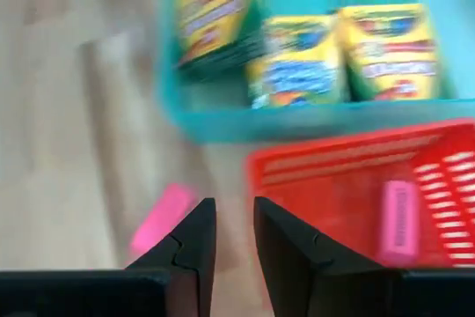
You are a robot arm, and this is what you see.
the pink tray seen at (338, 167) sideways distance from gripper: right: 3 in
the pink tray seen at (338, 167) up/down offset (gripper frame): down: 1 in
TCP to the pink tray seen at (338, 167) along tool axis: 4 in
